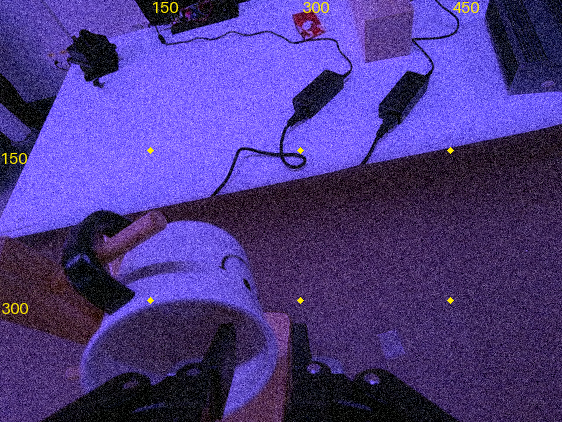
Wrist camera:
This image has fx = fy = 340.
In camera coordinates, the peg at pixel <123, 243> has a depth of 157mm.
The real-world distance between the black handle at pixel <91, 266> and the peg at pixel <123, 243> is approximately 17mm.
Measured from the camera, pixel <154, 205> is 616mm away.
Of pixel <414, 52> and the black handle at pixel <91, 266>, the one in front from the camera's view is the black handle at pixel <91, 266>.
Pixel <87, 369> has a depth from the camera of 167mm.
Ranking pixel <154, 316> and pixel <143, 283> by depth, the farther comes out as pixel <154, 316>.
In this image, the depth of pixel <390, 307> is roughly 433mm.
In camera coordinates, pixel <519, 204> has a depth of 476mm.
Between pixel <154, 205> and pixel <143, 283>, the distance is 483mm.
